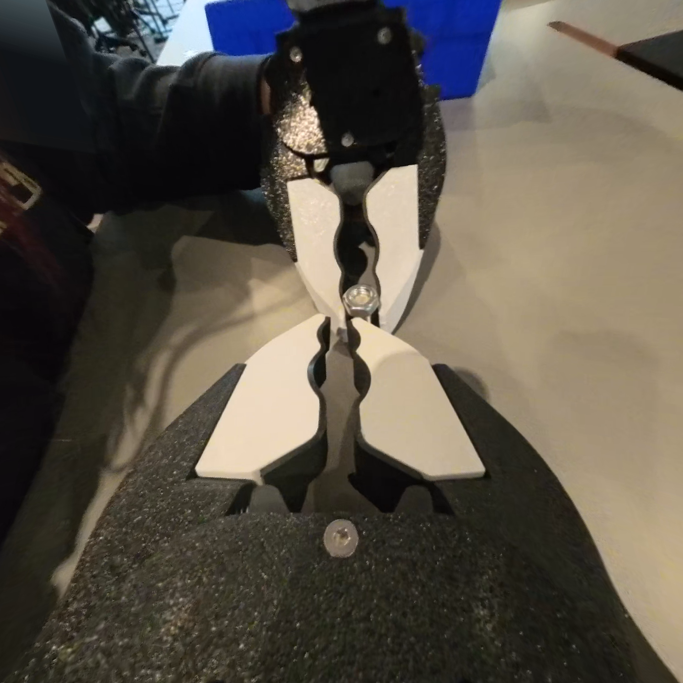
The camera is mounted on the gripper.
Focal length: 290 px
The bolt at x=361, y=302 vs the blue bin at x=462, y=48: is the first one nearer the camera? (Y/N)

Y

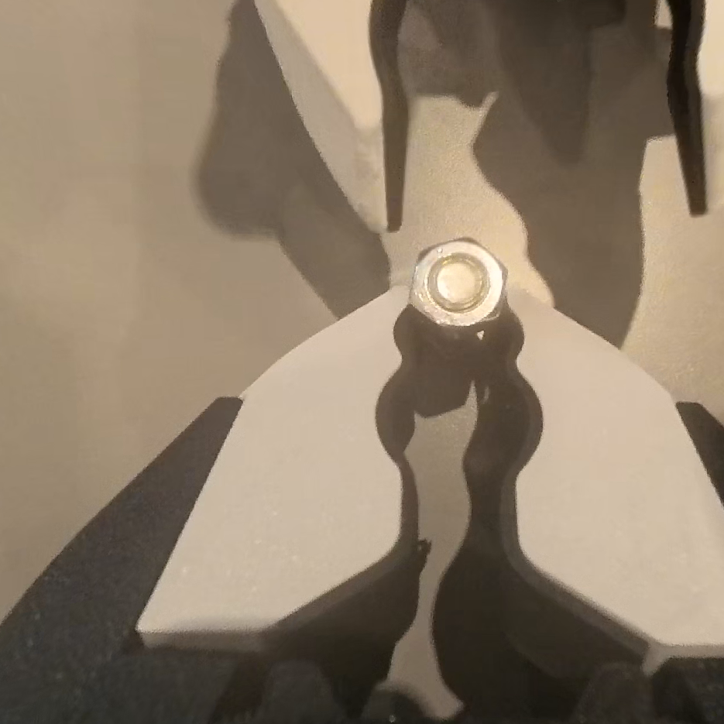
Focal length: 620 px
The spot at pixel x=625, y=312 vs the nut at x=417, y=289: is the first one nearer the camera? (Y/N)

N

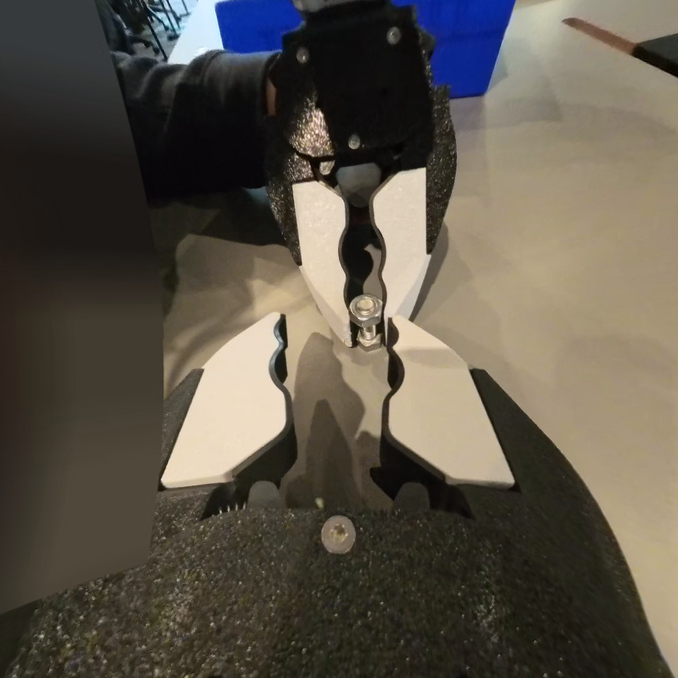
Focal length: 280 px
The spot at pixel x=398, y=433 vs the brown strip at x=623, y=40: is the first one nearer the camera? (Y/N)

Y

